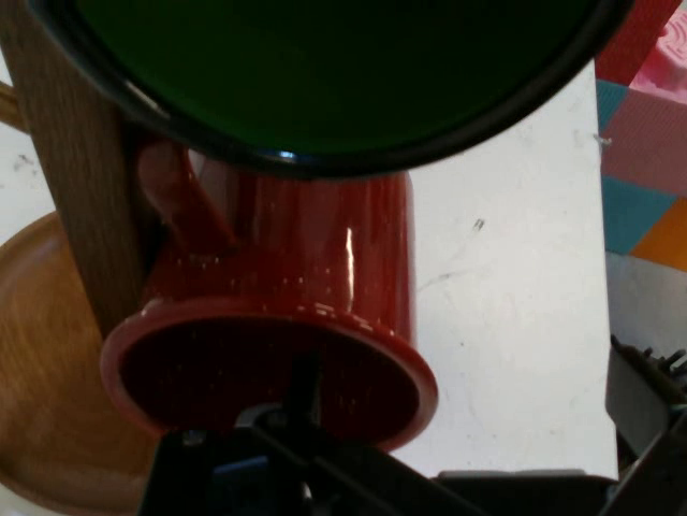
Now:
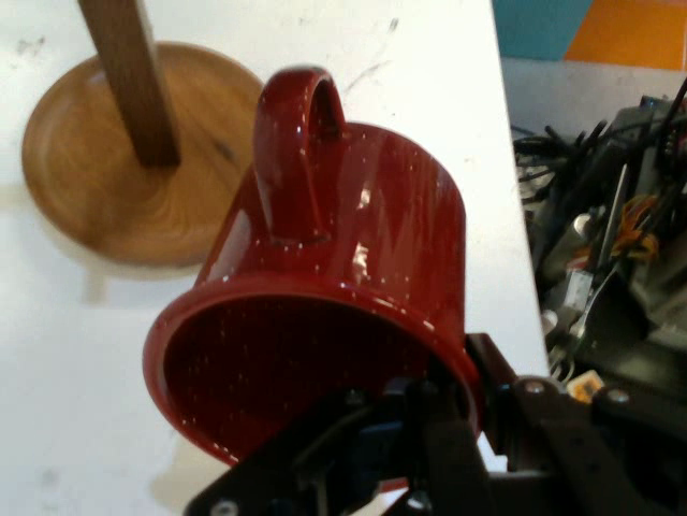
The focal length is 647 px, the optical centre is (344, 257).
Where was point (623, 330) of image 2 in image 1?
out of view
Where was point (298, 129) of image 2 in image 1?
moved
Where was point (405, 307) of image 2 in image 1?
moved
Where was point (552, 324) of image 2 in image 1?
out of view
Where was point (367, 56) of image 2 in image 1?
[440, 258]
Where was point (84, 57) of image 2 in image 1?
hidden
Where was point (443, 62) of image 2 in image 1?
[536, 285]
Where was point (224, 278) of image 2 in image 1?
moved
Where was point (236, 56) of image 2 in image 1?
hidden
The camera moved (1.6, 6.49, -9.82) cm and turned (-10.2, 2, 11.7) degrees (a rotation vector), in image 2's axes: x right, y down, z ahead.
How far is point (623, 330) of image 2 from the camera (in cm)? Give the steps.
In image 1: out of view, so can't triangulate
Depth ≈ 75.4 cm
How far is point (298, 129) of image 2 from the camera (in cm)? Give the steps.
In image 1: it moved, so can't triangulate
Depth ≈ 13.6 cm
